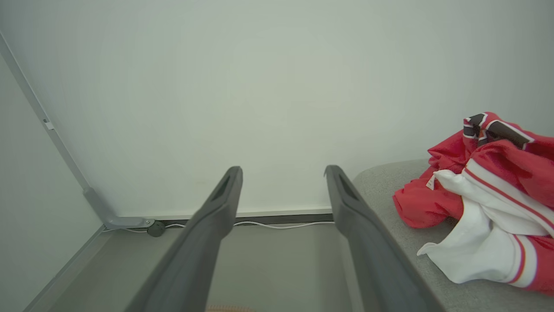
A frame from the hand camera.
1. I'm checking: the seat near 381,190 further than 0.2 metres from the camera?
Yes
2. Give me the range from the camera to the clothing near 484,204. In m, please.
0.218 metres
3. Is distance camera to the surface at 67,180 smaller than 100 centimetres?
Yes
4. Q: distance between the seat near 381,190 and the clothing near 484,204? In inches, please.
6.9 inches
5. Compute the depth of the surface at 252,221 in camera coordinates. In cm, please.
75.4 centimetres
